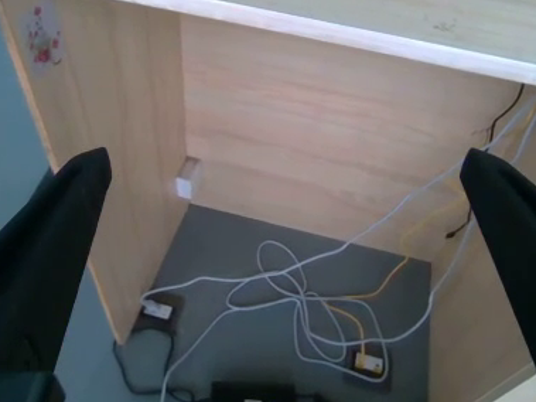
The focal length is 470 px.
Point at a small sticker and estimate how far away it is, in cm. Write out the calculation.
Location: (40, 24)
Endpoints: (33, 7), (51, 65)
Size in the image = √((51 − 33)² + (65 − 7)²) = 61 px
True size ≈ 7.2 cm
Distance from the camera = focal length × true size ÷ size in the image = 470 × 7.2 ÷ 61 = 55.5 cm
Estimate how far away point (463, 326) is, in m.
1.020
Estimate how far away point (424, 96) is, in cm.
95.8
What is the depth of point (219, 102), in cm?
109.2
